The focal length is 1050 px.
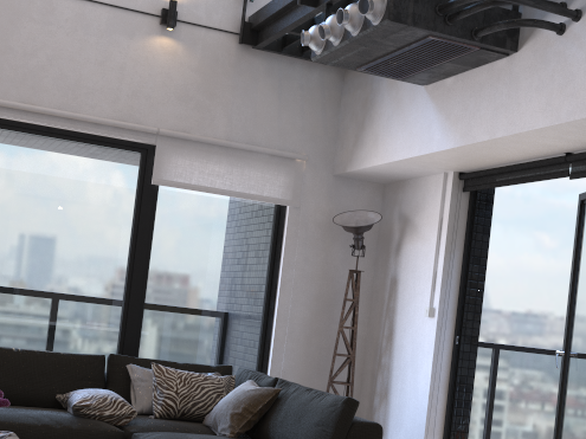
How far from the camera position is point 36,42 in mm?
6622

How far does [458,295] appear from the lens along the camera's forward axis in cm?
646

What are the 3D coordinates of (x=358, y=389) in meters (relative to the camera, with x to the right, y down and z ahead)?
(0.46, 1.19, 7.27)

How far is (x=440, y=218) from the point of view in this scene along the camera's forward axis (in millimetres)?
6540

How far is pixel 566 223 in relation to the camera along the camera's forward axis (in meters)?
43.9

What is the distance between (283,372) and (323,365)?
0.30m

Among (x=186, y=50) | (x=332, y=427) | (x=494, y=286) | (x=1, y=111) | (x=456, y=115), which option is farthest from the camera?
(x=494, y=286)

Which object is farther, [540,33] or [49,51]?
[49,51]

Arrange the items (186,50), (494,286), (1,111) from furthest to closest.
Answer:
1. (494,286)
2. (186,50)
3. (1,111)

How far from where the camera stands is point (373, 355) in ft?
23.5

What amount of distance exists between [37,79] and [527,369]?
489 centimetres

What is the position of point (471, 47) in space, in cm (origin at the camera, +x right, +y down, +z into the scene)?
(89, -85, 523)

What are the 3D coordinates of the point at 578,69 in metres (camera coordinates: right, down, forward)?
(1.28, -0.67, 4.73)

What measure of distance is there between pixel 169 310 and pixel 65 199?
3.21 ft

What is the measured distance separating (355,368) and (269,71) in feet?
6.96

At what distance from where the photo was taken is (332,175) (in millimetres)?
7282

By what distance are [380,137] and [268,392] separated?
1922 millimetres

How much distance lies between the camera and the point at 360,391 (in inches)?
287

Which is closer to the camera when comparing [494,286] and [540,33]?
[540,33]

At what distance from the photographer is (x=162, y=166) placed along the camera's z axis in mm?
6850

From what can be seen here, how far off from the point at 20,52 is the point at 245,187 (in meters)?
1.64

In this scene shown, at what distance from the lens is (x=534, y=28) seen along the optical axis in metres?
5.13

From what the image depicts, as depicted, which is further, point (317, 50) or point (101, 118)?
point (101, 118)
